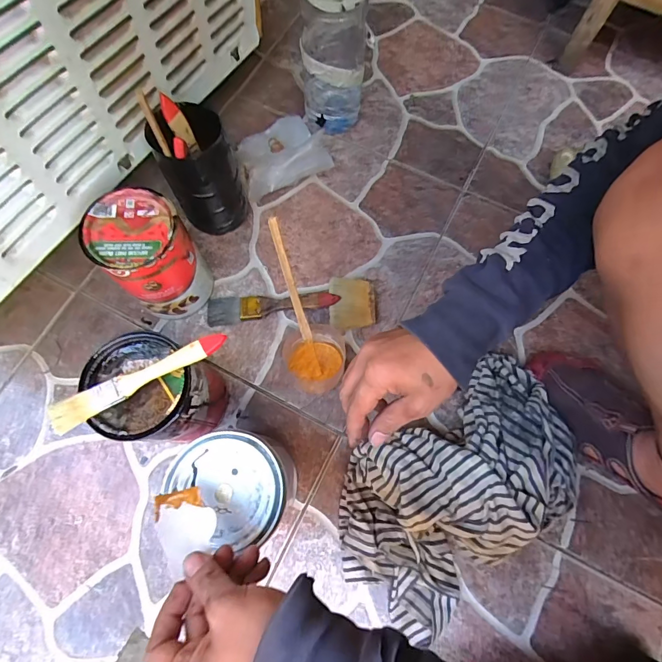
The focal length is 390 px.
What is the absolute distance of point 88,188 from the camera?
449 millimetres

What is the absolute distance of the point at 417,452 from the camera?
43.5 centimetres

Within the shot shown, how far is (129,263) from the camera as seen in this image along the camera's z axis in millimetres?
404

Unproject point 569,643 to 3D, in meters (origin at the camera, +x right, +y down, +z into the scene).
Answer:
(0.252, 0.331, 0.417)

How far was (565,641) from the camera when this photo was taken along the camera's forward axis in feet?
1.370

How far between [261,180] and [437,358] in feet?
1.273

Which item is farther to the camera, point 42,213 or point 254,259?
point 254,259

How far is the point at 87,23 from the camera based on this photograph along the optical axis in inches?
14.30

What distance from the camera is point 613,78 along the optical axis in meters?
0.705

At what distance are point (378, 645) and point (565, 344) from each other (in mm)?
447

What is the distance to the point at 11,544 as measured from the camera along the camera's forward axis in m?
0.448

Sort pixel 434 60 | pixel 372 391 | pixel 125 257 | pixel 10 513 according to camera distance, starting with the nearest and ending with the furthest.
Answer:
1. pixel 372 391
2. pixel 125 257
3. pixel 10 513
4. pixel 434 60

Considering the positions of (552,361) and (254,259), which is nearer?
(552,361)

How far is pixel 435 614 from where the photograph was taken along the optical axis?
1.374ft

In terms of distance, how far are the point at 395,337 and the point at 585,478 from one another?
0.340 meters

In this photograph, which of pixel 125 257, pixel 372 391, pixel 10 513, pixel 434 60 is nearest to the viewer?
pixel 372 391

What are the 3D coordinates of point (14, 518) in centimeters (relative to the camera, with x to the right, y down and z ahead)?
(-36.7, 21.7, 45.7)

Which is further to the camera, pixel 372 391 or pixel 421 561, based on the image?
pixel 421 561

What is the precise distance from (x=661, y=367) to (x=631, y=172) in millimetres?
124

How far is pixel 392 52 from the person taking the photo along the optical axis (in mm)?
699

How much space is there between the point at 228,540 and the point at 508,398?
12.31 inches

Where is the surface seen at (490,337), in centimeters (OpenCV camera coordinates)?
(12.2, 0.5, 30.3)

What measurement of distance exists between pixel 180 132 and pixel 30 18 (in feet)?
0.515
